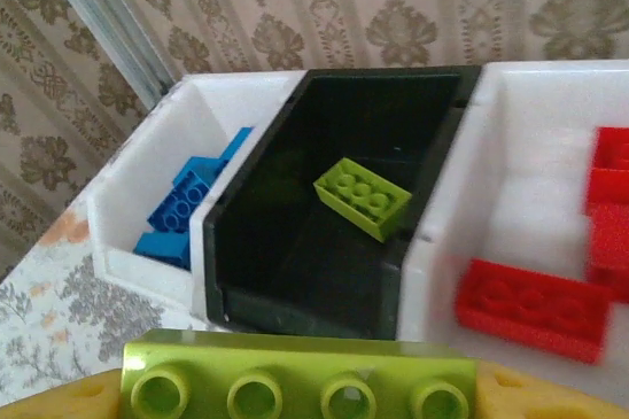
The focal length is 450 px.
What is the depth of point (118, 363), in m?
0.320
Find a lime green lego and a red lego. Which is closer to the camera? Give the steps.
Lime green lego: at (228, 413), depth ≈ 7.6 cm
Red lego: at (557, 316), depth ≈ 20.5 cm
Comparison: 7.6 < 20.5
Answer: lime green lego
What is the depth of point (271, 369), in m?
0.076
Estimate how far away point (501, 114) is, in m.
0.250
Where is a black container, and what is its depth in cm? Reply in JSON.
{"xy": [289, 268], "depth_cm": 30.8}
